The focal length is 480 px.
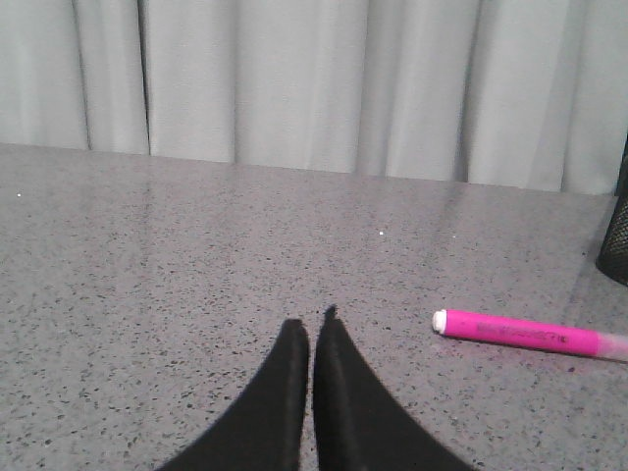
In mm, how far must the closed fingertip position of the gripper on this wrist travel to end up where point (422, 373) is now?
170

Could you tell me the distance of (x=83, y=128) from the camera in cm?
60.0

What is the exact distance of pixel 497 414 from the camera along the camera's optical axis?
24.2cm

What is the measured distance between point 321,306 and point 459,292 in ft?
0.36

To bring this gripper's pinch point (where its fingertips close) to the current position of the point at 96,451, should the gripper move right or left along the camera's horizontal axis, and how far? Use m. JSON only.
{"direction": "left", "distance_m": 0.088}

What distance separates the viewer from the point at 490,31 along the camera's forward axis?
23.55 inches

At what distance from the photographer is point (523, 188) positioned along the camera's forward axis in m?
0.65

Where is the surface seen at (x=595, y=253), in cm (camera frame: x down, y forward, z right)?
(3.5, 45.8, 26.3)

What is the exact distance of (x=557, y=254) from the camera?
44.6 cm

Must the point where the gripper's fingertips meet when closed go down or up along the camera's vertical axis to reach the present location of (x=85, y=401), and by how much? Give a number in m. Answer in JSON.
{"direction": "down", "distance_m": 0.051}

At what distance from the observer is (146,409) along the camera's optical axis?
0.725 feet

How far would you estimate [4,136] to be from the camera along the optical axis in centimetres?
59.8

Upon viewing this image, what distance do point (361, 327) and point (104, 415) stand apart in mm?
150

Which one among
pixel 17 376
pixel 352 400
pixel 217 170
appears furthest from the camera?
pixel 217 170

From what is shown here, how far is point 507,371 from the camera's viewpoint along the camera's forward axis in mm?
276

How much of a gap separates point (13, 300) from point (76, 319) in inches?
1.77

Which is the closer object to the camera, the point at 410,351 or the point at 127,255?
the point at 410,351

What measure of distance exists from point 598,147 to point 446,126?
0.23 meters

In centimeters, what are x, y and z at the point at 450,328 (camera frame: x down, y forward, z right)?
(6.9, 29.7, 8.3)

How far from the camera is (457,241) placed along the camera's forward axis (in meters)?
0.45

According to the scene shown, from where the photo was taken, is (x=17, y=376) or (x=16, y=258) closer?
(x=17, y=376)

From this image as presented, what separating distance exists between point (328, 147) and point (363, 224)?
18.3 cm

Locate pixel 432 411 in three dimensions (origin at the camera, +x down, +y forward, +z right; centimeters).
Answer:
(9.6, 23.9, 5.8)

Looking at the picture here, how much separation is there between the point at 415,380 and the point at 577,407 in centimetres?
8.4

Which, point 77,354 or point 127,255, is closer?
point 77,354

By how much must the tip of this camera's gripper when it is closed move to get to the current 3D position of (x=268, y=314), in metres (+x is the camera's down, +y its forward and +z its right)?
(0.029, 0.186, -0.029)

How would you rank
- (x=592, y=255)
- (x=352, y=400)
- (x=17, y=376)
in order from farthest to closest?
(x=592, y=255) > (x=17, y=376) > (x=352, y=400)
